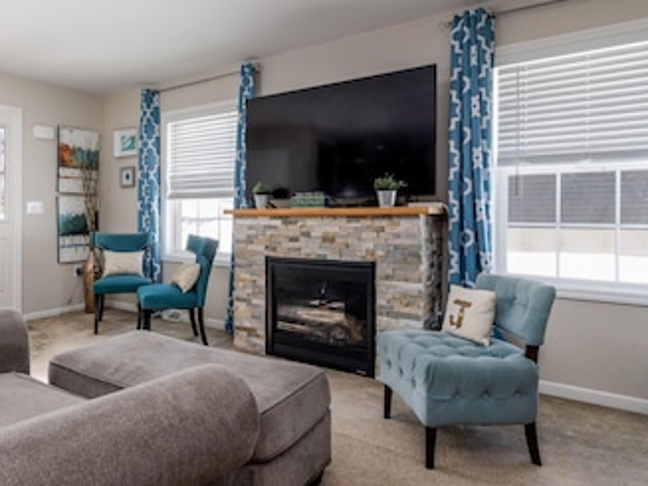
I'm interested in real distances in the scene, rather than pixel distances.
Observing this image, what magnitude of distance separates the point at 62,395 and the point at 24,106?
4.14 metres

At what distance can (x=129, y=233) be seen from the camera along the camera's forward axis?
203 inches

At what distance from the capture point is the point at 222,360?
209cm

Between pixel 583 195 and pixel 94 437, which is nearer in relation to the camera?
pixel 94 437

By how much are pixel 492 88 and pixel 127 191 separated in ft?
12.2

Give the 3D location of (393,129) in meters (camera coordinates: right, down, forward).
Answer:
(0.43, -0.78, 3.72)

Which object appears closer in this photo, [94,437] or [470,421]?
[94,437]

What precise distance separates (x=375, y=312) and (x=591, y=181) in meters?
1.50

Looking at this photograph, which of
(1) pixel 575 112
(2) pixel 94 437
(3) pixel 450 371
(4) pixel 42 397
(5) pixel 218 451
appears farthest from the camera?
(1) pixel 575 112

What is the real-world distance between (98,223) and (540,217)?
14.5ft

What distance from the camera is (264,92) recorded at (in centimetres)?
450

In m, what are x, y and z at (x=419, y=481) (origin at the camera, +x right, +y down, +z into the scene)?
(0.37, 0.99, 2.21)

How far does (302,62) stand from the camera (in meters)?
4.33

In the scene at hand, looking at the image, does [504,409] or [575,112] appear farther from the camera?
[575,112]

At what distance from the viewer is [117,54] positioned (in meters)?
4.16

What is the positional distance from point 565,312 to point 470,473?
152 cm

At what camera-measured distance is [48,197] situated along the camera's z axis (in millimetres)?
4937

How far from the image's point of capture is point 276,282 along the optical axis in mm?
4034

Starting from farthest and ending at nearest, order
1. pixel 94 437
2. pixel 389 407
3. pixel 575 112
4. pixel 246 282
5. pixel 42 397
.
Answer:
pixel 246 282, pixel 575 112, pixel 389 407, pixel 42 397, pixel 94 437

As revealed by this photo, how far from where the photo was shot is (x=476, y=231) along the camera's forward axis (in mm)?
3520

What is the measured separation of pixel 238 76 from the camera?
4638 millimetres

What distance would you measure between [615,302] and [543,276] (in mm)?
388

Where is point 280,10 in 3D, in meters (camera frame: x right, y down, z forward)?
(-0.33, -1.58, 3.54)
